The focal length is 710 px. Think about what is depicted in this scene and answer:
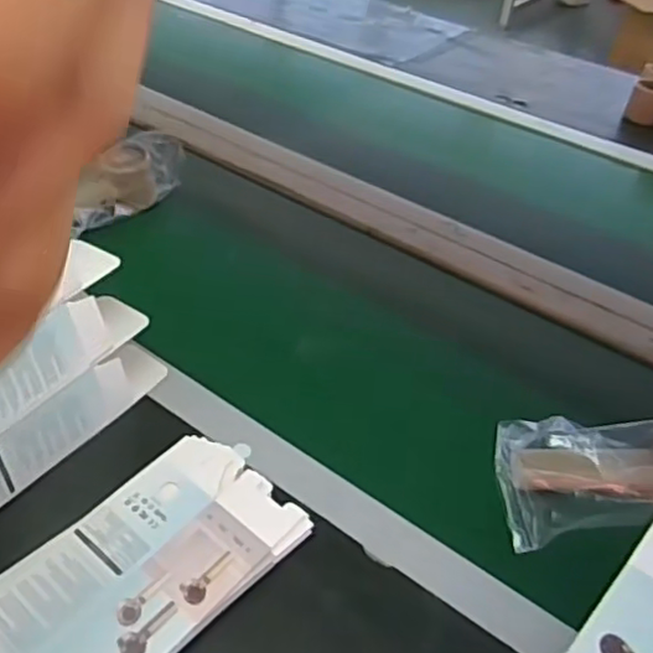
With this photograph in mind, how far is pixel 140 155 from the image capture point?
802mm

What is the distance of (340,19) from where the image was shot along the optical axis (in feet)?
5.051

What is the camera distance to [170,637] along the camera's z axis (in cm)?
44.2

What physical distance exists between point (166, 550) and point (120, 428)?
0.439 ft

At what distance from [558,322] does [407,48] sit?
831 millimetres

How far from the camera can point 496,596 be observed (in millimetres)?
489

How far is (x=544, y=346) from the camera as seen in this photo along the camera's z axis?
73.3 cm

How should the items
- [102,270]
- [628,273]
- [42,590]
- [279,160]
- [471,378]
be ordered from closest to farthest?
[42,590] → [102,270] → [471,378] → [279,160] → [628,273]

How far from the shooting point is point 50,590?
45.5cm

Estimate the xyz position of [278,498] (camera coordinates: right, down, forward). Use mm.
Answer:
(-37, 127, 523)

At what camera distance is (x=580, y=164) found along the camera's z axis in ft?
4.201

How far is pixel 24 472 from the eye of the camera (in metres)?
0.523

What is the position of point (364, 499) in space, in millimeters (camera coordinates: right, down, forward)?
(29, 135, 554)

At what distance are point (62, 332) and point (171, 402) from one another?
0.390 ft

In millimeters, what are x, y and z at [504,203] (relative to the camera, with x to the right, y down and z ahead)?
(349, -242, 1433)

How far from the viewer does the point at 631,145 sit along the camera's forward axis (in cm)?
118.3

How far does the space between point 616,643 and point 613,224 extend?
0.964m

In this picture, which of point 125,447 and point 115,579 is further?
point 125,447

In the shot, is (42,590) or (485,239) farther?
(485,239)

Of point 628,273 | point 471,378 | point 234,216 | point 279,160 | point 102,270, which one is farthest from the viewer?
point 628,273

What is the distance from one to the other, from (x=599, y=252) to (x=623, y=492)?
0.804 meters

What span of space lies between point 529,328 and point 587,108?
679 mm

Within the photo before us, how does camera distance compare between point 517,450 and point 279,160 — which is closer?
point 517,450
